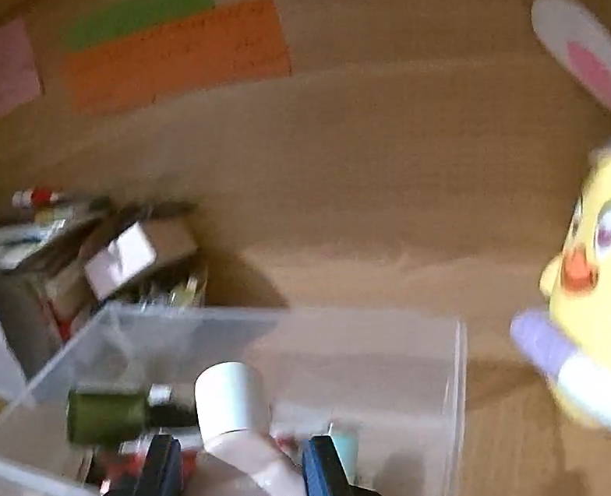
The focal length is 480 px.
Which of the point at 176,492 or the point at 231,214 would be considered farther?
the point at 231,214

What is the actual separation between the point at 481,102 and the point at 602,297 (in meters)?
0.165

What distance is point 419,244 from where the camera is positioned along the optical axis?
383 mm

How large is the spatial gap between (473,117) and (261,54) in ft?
0.531

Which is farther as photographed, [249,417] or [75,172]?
[75,172]

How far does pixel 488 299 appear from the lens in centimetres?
38.4

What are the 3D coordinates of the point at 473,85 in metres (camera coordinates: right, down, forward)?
(0.122, -0.120, 0.318)

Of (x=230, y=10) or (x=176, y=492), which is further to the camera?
(x=230, y=10)

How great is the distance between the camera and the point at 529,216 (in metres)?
0.347

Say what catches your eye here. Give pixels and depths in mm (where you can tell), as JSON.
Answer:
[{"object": "white cap", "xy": [231, 400], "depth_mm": 119}, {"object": "bin", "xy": [450, 409]}]

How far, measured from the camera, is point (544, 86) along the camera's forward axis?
30.3 cm

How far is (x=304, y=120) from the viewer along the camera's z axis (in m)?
0.363

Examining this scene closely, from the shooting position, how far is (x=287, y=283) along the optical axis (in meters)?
0.429

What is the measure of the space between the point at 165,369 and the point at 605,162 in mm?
342

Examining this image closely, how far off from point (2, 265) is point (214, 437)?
1.009 ft

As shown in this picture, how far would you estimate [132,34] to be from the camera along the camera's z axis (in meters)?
0.360

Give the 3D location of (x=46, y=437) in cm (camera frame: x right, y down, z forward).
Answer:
(-16.8, 12.0, 26.1)

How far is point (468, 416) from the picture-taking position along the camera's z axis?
296 mm
